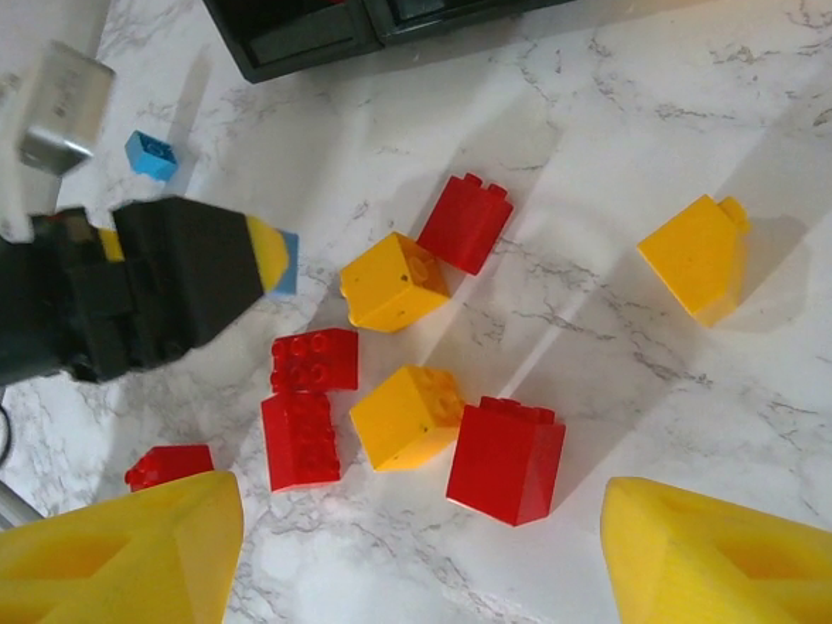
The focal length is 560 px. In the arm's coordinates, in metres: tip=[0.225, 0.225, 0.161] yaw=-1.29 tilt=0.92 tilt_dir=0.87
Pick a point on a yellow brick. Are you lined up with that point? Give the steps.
Yellow brick: at (696, 252)
Spot straight below the gripper: (655, 479)
Offset right in the image ~ 0.031 m
Offset up in the image ~ 0.073 m
Image right, in the arm's axes = (cos(yaw), sin(yaw)) = (cos(-1.29), sin(-1.29)) = (0.277, -0.961)
Image up, in the arm's axes = (-sin(yaw), cos(yaw)) = (0.961, 0.277)
Move = offset right * image right + offset up * image up = 0.031 * (0.277, -0.961) + 0.073 * (0.961, 0.277) = (0.079, -0.010) m
Goal = tip + move = (0.225, 0.225) + (0.079, -0.010) = (0.304, 0.215) m
Length of the move = sqrt(0.079**2 + (-0.010)**2) = 0.080 m
Lined up (within 0.02 m)? 0.080 >= 0.02, so no
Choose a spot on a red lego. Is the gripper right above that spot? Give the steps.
Red lego: at (508, 443)
Spot straight below the gripper: (655, 479)
Offset right in the image ~ -0.043 m
Offset up in the image ~ 0.013 m
Image right, in the arm's axes = (cos(yaw), sin(yaw)) = (cos(-1.29), sin(-1.29)) = (0.277, -0.961)
Image up, in the arm's axes = (-sin(yaw), cos(yaw)) = (0.961, 0.277)
Move = offset right * image right + offset up * image up = -0.043 * (0.277, -0.961) + 0.013 * (0.961, 0.277) = (0.001, 0.045) m
Goal = tip + move = (0.225, 0.225) + (0.001, 0.045) = (0.226, 0.270) m
Length of the move = sqrt(0.001**2 + 0.045**2) = 0.045 m
Lined up (within 0.02 m)? 0.045 >= 0.02, so no
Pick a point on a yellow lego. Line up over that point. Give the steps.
Yellow lego: at (408, 419)
Spot straight below the gripper: (655, 479)
Offset right in the image ~ -0.090 m
Offset up in the image ~ 0.024 m
Image right, in the arm's axes = (cos(yaw), sin(yaw)) = (cos(-1.29), sin(-1.29)) = (0.277, -0.961)
Image up, in the arm's axes = (-sin(yaw), cos(yaw)) = (0.961, 0.277)
Move = offset right * image right + offset up * image up = -0.090 * (0.277, -0.961) + 0.024 * (0.961, 0.277) = (-0.002, 0.093) m
Goal = tip + move = (0.225, 0.225) + (-0.002, 0.093) = (0.223, 0.318) m
Length of the move = sqrt((-0.002)**2 + 0.093**2) = 0.093 m
Already lined up (within 0.02 m)? 0.093 >= 0.02, so no
